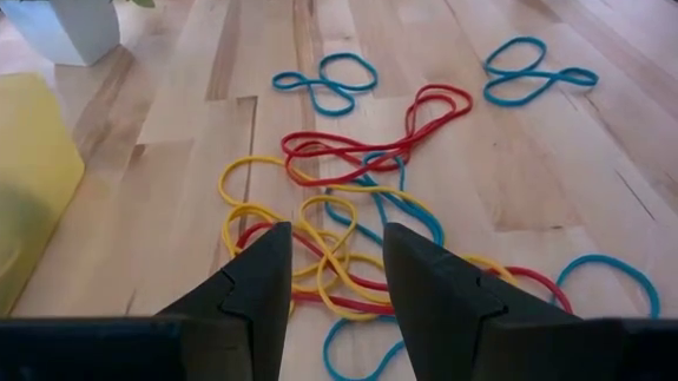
**What lateral correction lines the TCP up with the translucent yellow bin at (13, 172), in inches? Return JSON. Count right as positive.**
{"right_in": -6.3}

**How far does the hand have to reach forward to get level with the translucent yellow bin, in inches? Return JSON.**
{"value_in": 3.4}

